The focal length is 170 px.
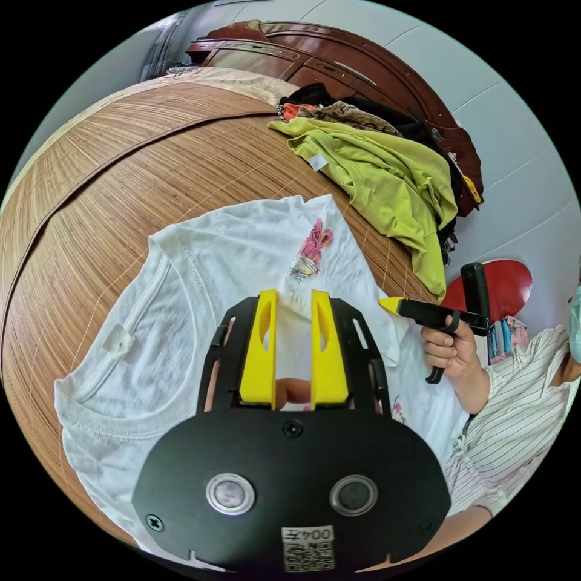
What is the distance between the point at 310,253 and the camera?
230 mm

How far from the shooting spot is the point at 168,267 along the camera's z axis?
0.156 m

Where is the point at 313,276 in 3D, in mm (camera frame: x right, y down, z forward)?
(30, -27, 234)

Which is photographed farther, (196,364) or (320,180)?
(320,180)

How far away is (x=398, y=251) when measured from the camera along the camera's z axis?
1.341 feet

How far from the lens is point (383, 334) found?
0.265m

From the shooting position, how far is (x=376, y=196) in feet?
1.173

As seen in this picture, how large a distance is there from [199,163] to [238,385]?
34.7cm

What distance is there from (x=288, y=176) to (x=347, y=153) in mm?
193

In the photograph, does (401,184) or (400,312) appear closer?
(400,312)

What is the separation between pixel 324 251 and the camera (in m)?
0.243

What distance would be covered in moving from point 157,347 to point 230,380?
12.1 centimetres

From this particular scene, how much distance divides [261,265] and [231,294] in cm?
5.4

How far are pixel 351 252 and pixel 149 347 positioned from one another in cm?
29.7

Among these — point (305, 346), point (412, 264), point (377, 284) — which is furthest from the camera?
point (412, 264)

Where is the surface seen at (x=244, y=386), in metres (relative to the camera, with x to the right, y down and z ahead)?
(-0.019, 0.038, 0.064)

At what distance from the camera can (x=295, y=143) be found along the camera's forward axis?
1.147ft

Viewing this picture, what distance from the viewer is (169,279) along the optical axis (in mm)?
152

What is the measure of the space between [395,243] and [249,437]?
0.518m

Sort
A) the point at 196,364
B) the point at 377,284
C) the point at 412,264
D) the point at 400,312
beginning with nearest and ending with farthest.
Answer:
the point at 196,364 → the point at 400,312 → the point at 377,284 → the point at 412,264

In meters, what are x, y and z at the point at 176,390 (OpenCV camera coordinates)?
(-0.111, 0.090, 0.127)

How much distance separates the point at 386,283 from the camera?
13.42 inches

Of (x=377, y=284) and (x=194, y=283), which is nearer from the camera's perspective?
(x=194, y=283)
